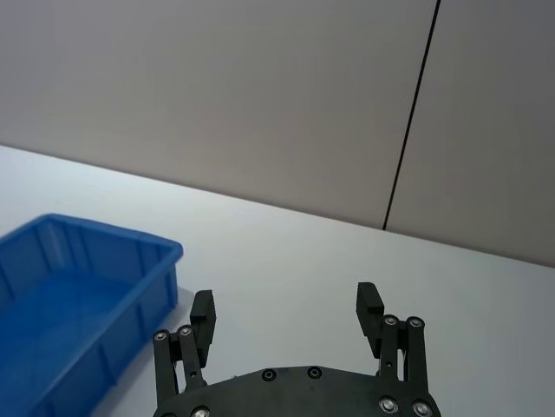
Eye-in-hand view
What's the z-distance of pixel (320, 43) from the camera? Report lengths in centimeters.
approximately 45.6 centimeters
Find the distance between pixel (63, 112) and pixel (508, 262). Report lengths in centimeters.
approximately 80.7 centimeters
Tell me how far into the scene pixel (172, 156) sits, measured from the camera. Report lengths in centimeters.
approximately 61.8 centimeters
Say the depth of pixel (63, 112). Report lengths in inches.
approximately 25.7 inches
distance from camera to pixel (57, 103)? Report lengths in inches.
approximately 25.5 inches
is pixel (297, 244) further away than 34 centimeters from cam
yes
